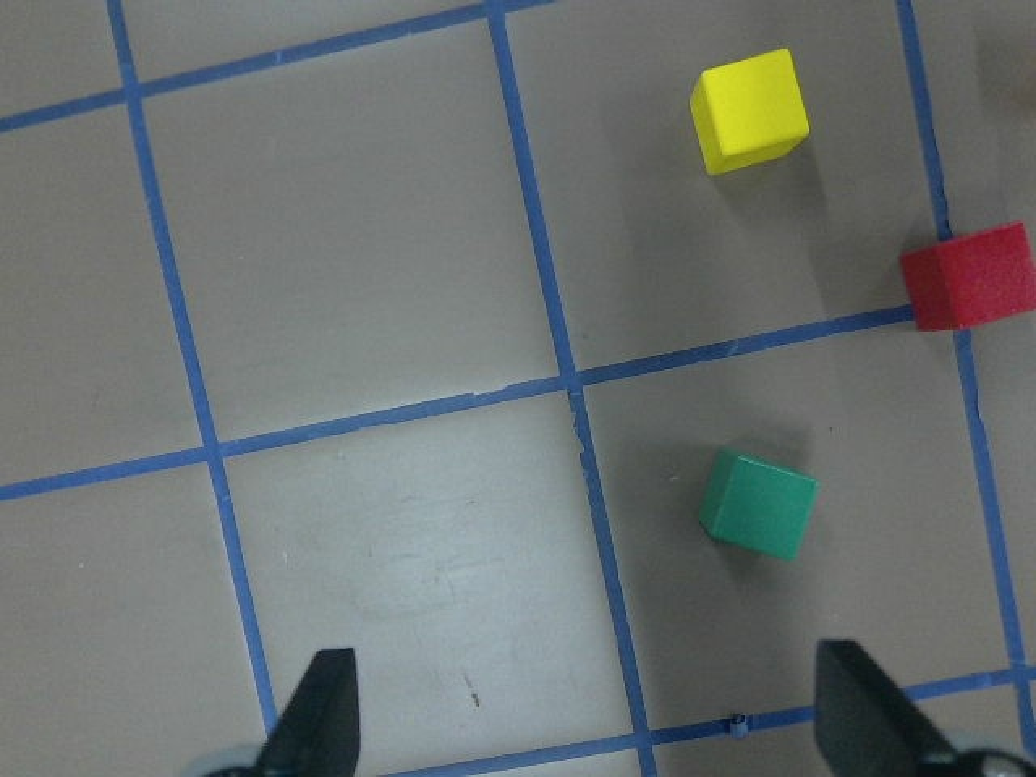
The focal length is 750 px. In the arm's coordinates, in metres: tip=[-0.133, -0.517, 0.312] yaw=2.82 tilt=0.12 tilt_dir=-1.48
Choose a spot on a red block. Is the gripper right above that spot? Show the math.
Red block: pixel (973, 279)
Where the gripper would land: (570, 480)
Error right in the picture ~ 0.223 m
Error up in the picture ~ 0.114 m
Picture right, in the arm's axes = (cos(yaw), sin(yaw)) = (cos(2.82), sin(2.82)) = (-0.949, 0.316)
Picture up, in the arm's axes = (-sin(yaw), cos(yaw)) = (-0.316, -0.949)
Move = error right * picture right + error up * picture up = 0.223 * (-0.949, 0.316) + 0.114 * (-0.316, -0.949) = (-0.248, -0.038) m
Target = tip + move = (-0.133, -0.517) + (-0.248, -0.038) = (-0.381, -0.555) m
Length of the move = sqrt((-0.248)**2 + (-0.038)**2) = 0.251 m
Lined up (within 0.02 m)? 0.251 >= 0.02, so no
